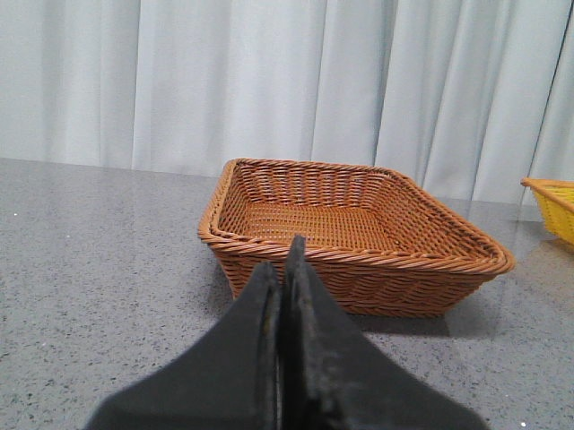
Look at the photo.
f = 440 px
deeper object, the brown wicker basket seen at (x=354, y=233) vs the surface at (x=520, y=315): The brown wicker basket seen at (x=354, y=233).
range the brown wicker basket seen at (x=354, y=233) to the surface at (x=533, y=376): 24.8 cm.
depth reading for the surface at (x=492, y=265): 31.6 cm.
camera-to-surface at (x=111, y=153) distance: 76.7 cm.
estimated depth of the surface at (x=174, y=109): 75.1 cm.
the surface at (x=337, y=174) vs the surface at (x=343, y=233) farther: The surface at (x=337, y=174).
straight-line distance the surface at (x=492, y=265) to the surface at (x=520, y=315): 10.5 cm.
